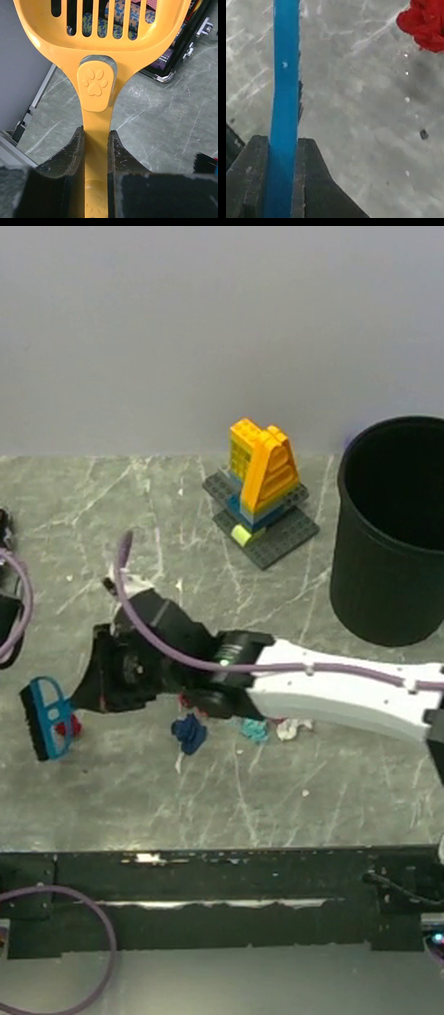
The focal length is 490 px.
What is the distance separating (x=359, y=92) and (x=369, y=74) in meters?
0.014

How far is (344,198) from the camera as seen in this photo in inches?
3.85

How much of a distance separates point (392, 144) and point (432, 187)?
3.4 cm

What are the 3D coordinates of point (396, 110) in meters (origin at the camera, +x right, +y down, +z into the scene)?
(0.036, 0.001, 0.297)

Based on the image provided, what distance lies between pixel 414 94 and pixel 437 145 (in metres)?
0.032

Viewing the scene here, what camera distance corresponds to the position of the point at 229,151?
0.386 meters

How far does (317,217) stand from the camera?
0.287 ft

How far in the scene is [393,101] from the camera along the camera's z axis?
11.67 inches

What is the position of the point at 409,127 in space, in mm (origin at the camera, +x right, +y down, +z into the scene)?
(44, 11, 292)

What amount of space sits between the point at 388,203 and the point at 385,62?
0.087 meters

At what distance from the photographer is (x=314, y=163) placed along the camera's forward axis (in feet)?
0.394

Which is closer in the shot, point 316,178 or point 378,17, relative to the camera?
point 316,178

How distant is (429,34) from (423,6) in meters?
0.015

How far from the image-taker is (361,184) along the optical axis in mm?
319

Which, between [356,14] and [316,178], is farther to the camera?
[356,14]

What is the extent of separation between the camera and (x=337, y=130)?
0.326m

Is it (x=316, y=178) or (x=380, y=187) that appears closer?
(x=316, y=178)

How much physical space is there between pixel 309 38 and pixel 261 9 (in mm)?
50

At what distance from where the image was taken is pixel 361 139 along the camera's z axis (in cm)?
31.5

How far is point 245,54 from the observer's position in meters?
0.369

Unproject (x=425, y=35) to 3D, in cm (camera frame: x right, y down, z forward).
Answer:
(4.5, -3.7, 24.6)
